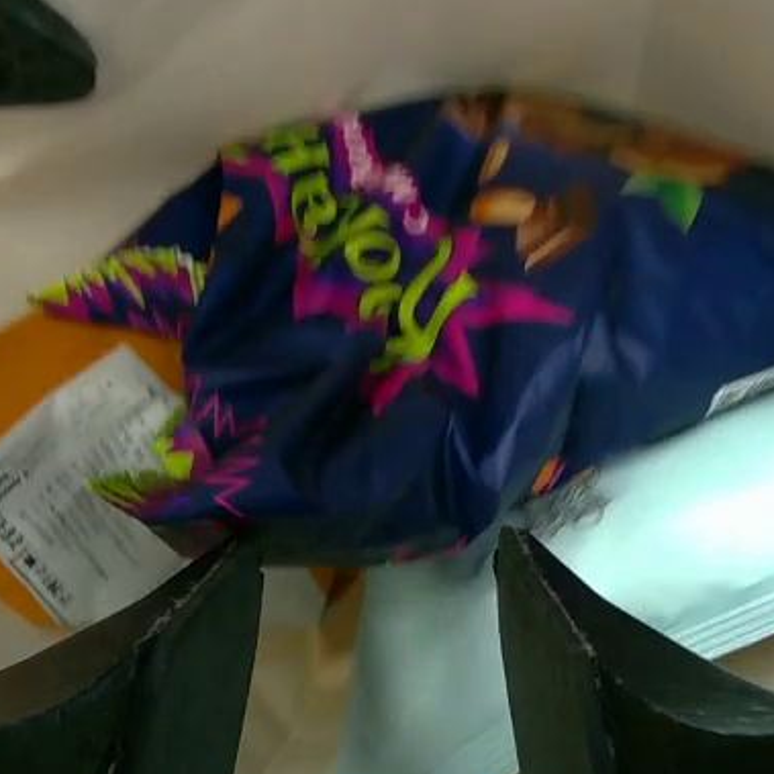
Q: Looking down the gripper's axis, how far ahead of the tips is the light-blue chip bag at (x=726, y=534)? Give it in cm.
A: Estimated 2.9 cm.
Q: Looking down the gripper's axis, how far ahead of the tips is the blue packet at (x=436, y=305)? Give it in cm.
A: Estimated 6.9 cm.
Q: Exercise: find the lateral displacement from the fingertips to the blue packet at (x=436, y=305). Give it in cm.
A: It's 1.3 cm to the right.
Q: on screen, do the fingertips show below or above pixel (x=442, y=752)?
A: The fingertips appear above pixel (x=442, y=752) in the shot.
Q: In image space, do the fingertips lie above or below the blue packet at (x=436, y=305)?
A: The fingertips appear below the blue packet at (x=436, y=305) in the photo.
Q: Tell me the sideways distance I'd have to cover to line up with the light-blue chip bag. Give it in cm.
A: That's 8.4 cm to the right.
